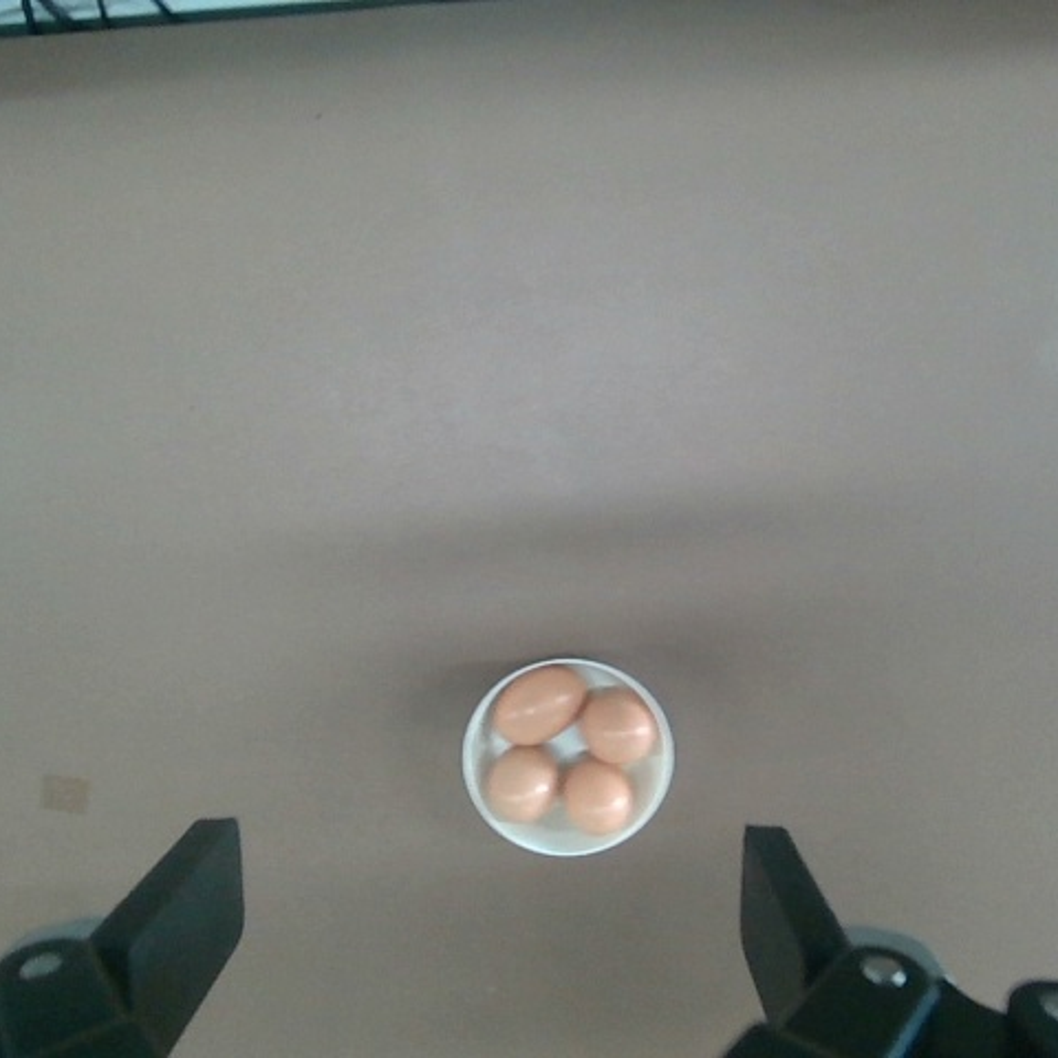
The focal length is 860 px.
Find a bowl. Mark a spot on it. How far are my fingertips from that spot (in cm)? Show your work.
Where the fingertips would meet: pixel (500, 843), depth ≈ 16.4 cm
Bowl: pixel (547, 836), depth ≈ 50.4 cm
Forward = object depth − fingertip depth = 50.4 − 16.4 = 34.0 cm
Right of the fingertips ≈ 0.6 cm
Down from the fingertips ≈ 12.0 cm
Straight-line distance = √(forward² + right² + down²) = √(34.0² + 0.6² + 12.0²) = 36.1 cm
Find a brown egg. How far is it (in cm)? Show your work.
Position in the image: (543, 699)
Opposite edges: (506, 737), (573, 670)
Apparent size = √((573 − 506)² + (737 − 670)²) = 95 px
True size ≈ 5.5 cm
Distance = focal length × true size ÷ apparent size = 860 × 5.5 ÷ 95 = 49.8 cm
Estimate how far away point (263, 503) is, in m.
0.522
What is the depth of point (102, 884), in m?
0.551
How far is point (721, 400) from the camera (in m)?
0.516
